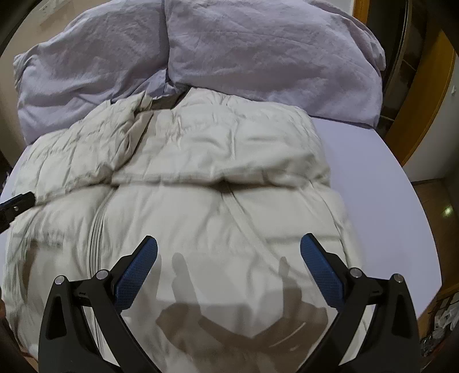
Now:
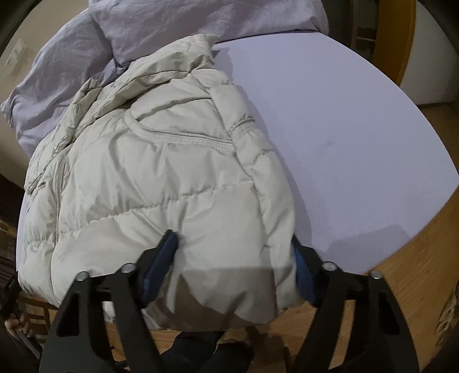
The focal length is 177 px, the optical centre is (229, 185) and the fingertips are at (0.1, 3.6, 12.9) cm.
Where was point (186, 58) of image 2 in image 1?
[316, 164]
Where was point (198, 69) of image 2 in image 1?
[321, 184]
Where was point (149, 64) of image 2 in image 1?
[282, 158]
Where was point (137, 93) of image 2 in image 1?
[247, 182]
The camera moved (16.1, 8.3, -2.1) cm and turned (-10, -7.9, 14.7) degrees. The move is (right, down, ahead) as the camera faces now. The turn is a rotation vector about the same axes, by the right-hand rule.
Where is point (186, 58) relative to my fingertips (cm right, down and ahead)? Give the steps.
Same point in image 1: (316, 164)
Lens distortion: too large to triangulate
Depth by eye ≈ 17.7 cm
Right of the camera ≈ -5.4 cm
Down from the camera ≈ -16.2 cm
Offset = (right, down, depth) - fingertips = (-5.4, -16.2, 17.7) - (0.1, 3.6, 12.9) = (-5.5, -19.8, 4.8) cm
Between the fingers? no
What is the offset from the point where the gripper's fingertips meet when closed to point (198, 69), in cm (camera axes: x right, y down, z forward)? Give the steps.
Same point in image 1: (321, 184)
Lens distortion: too large to triangulate
Depth by eye ≈ 18.3 cm
Right of the camera ≈ -3.8 cm
Down from the camera ≈ -14.4 cm
Offset = (right, down, depth) - fingertips = (-3.8, -14.4, 18.3) - (0.1, 3.6, 12.9) = (-3.9, -18.0, 5.4) cm
Between the fingers? no
